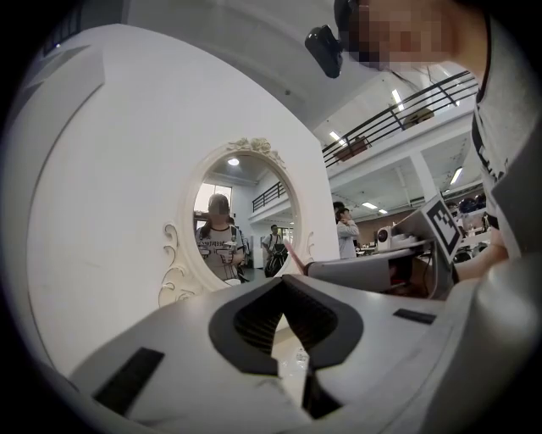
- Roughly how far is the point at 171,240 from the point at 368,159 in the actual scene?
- 123.8 inches
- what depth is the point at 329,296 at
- 2.6 inches
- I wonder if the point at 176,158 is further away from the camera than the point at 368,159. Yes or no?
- no
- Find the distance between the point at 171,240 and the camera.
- 12.5 inches
